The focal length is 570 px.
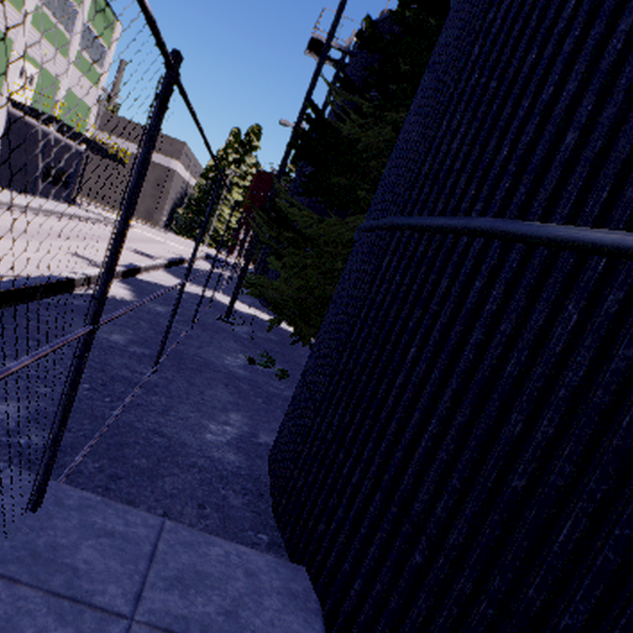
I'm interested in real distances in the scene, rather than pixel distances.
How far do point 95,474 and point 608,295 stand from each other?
4027 millimetres

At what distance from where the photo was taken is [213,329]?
14554 millimetres

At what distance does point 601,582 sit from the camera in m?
2.46

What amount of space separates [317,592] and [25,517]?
2.13 meters

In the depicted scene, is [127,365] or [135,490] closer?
[135,490]

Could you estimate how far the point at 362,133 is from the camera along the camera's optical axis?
1588 cm

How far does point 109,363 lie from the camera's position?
26.7 ft

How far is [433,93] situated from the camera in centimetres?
576

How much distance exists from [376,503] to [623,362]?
1.78m

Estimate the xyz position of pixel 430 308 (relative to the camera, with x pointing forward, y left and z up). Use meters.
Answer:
(4.08, -0.75, 0.03)

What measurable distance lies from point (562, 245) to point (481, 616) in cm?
195

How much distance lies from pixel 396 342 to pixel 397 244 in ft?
3.34

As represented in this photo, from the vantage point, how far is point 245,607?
3.52 m

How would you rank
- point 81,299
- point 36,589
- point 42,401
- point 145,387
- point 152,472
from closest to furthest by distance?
point 36,589 < point 152,472 < point 42,401 < point 145,387 < point 81,299

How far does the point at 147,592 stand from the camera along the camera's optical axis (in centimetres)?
324

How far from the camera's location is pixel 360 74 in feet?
80.7

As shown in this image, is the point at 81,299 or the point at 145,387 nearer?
the point at 145,387

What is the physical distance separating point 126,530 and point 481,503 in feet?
7.88

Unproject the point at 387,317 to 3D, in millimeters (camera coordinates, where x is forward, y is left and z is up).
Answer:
(4663, -533, -36)

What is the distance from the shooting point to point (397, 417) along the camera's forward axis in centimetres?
392

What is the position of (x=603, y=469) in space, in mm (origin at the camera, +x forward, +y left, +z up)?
(2612, -1242, -688)

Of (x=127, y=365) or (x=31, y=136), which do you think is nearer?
(x=127, y=365)

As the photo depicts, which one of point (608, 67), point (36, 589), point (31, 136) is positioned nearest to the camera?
point (36, 589)
